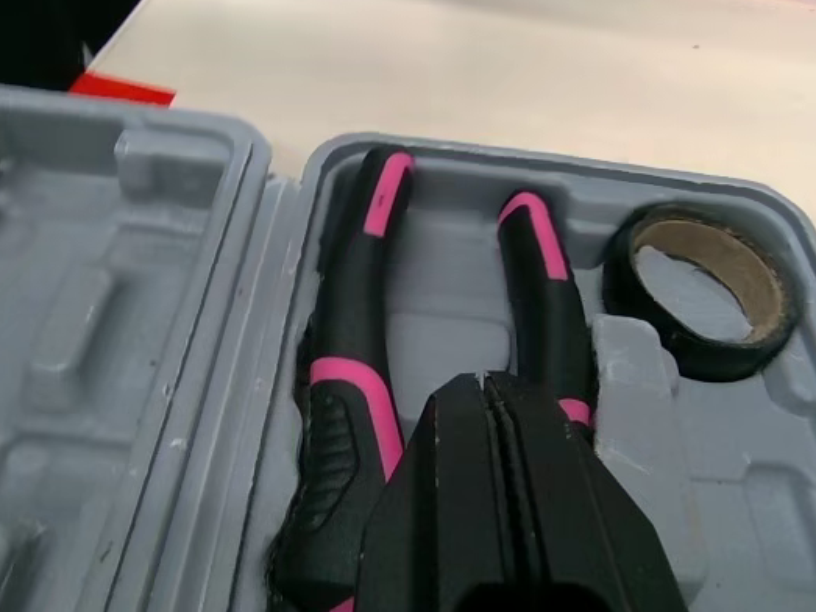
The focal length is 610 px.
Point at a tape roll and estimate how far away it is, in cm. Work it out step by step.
Pixel: (690, 233)
Opposite edges: (623, 226), (774, 355)
Size in pixels = √((774 - 623)² + (355 - 226)²) = 199 px
Real size ≈ 4.2 cm
Distance = focal length · real size / size in pixels = 610 · 4.2 / 199 = 12.9 cm
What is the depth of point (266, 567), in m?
0.087
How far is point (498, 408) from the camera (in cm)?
7.8
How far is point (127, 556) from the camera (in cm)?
8.1
